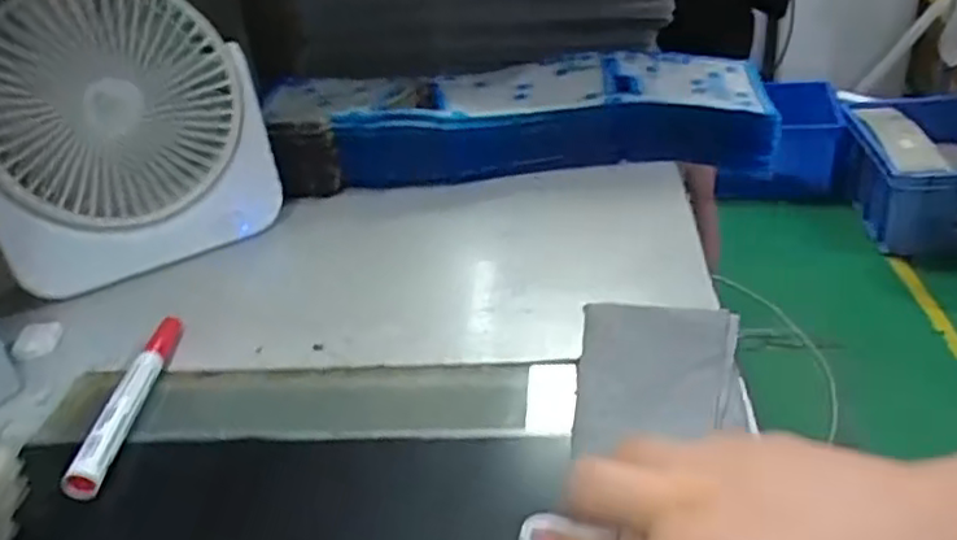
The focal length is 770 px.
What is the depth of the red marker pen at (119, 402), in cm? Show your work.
Edge pixels: (177, 317), (72, 498)
Real size across the view ≈ 11.6 cm
Size in pixels = sqrt((177 - 72)^2 + (498 - 317)^2) = 209 px
Distance = focal length * real size / size in pixels = 770 * 11.6 / 209 = 42.7 cm
